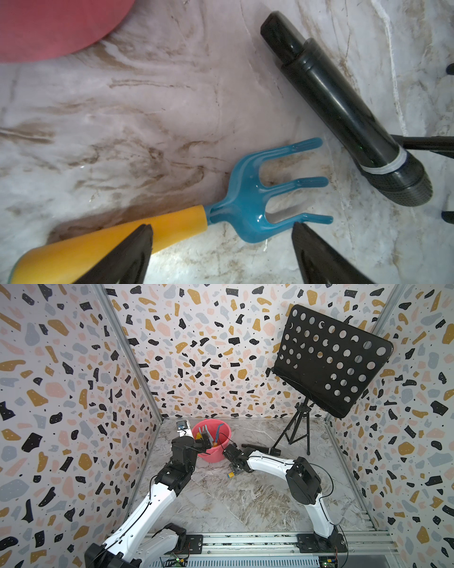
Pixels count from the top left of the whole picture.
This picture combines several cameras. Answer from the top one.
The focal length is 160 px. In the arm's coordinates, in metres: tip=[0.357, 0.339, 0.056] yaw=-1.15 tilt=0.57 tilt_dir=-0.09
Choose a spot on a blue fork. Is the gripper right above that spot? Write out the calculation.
Blue fork: pixel (248, 211)
Spot straight below the gripper: (213, 212)
Gap right in the picture ≈ 0.030 m
Gap up in the picture ≈ -0.004 m
Picture right, in the arm's axes = (cos(yaw), sin(yaw)) = (cos(-1.15), sin(-1.15)) = (0.408, -0.913)
Picture up, in the arm's axes = (-sin(yaw), cos(yaw)) = (0.913, 0.408)
Move = gap right · picture right + gap up · picture up = 0.030 · (0.408, -0.913) + (-0.004) · (0.913, 0.408) = (0.009, -0.029) m
Target = tip + move = (0.357, 0.339) + (0.009, -0.029) = (0.366, 0.310) m
Distance to move = √(0.009² + (-0.029)²) = 0.030 m
Lined up (within 0.02 m)? 0.030 ≥ 0.02, so no
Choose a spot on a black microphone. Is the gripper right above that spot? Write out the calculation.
Black microphone: pixel (344, 110)
Spot straight below the gripper: (213, 212)
Gap right in the picture ≈ 0.118 m
Gap up in the picture ≈ 0.078 m
Picture right, in the arm's axes = (cos(yaw), sin(yaw)) = (cos(-1.15), sin(-1.15)) = (0.408, -0.913)
Picture up, in the arm's axes = (-sin(yaw), cos(yaw)) = (0.913, 0.408)
Move = gap right · picture right + gap up · picture up = 0.118 · (0.408, -0.913) + 0.078 · (0.913, 0.408) = (0.119, -0.076) m
Target = tip + move = (0.357, 0.339) + (0.119, -0.076) = (0.476, 0.263) m
Distance to move = √(0.119² + (-0.076)²) = 0.141 m
Lined up (within 0.02 m)? 0.141 ≥ 0.02, so no
